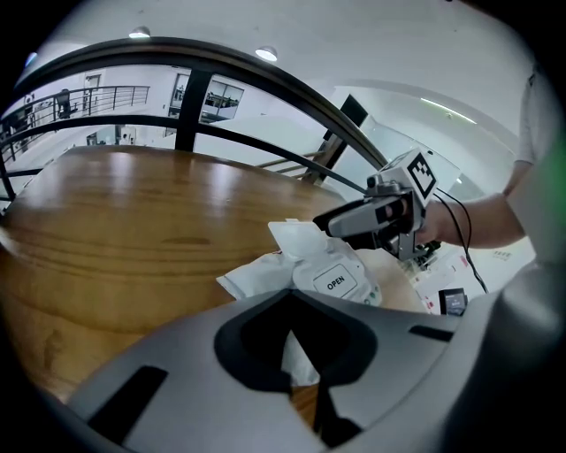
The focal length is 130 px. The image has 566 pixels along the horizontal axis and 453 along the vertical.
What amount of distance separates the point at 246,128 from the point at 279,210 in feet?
5.70

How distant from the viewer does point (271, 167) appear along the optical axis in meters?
1.92

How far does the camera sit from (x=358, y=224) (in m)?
0.15

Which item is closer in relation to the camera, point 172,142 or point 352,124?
point 352,124

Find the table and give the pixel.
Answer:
(133, 220)

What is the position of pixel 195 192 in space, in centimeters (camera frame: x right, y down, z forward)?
(-14.6, -5.6, 19.2)

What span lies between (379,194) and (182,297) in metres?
0.28

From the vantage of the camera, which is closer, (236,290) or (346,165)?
(236,290)

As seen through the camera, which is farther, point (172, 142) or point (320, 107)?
point (172, 142)

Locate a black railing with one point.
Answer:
(221, 66)

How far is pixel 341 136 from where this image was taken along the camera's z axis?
1.514ft

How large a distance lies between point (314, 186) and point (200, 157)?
386 mm

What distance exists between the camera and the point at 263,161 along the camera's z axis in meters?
1.79

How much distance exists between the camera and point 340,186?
3795mm

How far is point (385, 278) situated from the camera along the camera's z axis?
0.866 ft

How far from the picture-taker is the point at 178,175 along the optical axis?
197 mm

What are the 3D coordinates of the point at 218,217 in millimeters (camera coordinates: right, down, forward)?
(-95, -13, 180)

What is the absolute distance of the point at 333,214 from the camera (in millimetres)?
209

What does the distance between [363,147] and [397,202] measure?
54.1 centimetres
